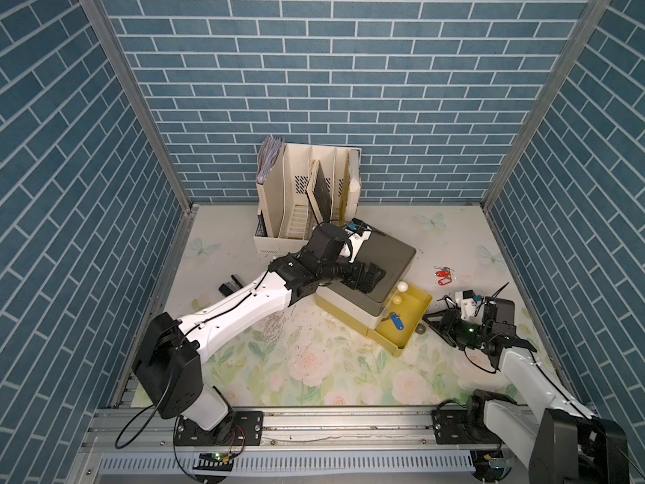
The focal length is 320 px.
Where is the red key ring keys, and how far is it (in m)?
(445, 272), 1.046 m
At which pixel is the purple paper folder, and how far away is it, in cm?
(270, 149), 96.5 cm
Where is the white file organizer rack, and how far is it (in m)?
(307, 186), 0.993 m
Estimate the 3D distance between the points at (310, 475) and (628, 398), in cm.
72.0
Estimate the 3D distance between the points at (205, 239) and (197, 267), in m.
0.108
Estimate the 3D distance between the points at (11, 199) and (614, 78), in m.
1.271
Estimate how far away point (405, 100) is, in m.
0.950
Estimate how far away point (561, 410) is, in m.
0.447
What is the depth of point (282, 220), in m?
1.068
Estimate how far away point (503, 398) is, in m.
0.669
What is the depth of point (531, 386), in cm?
51.8
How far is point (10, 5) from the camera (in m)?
0.567
